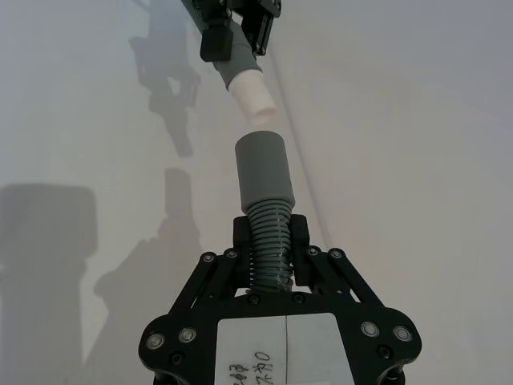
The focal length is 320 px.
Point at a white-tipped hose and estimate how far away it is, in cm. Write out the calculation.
Location: (248, 88)
Edge pixels: (239, 73), (270, 119)
Size in pixels = √((270 - 239)² + (119 - 73)²) = 55 px
Physical size ≈ 3.3 cm
Distance from the camera = focal length · physical size / size in pixels = 320 · 3.3 / 55 = 19.2 cm
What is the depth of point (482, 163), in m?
0.397
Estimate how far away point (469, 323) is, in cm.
39.4
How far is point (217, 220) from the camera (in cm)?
30.6
